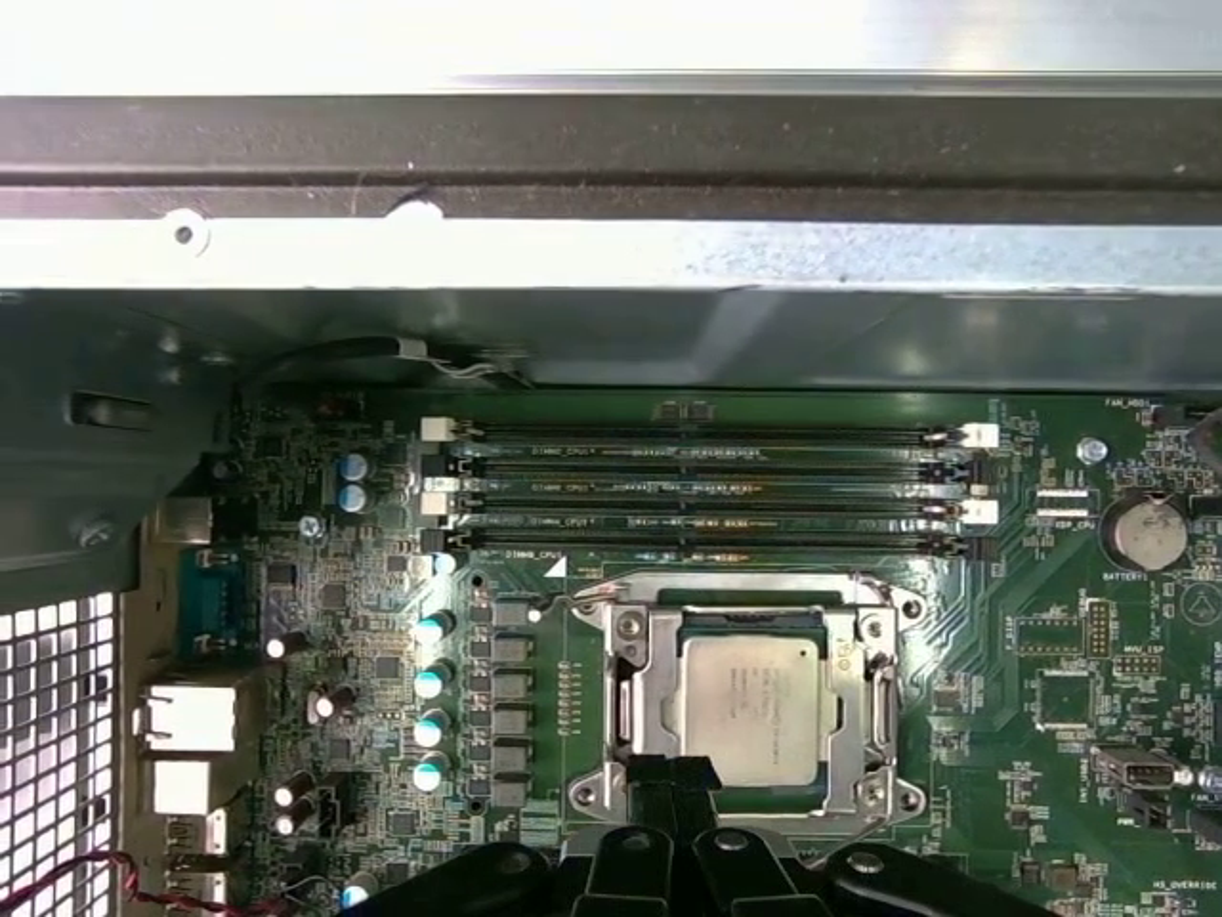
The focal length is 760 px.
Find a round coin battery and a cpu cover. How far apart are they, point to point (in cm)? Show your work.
Round coin battery: pixel (1146, 532), depth ≈ 21.2 cm
Cpu cover: pixel (638, 707), depth ≈ 21.4 cm
Offset in the image plane ≈ 15.2 cm
Depth offset = 21.4 − 21.2 = 0.2 cm
Straight-line distance = √(offset in the image plane² + depth offset²) = √(15.2² + 0.2²) = 15.2 cm
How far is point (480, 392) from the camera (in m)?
0.222
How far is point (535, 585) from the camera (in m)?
0.222
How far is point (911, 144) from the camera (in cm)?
7.1
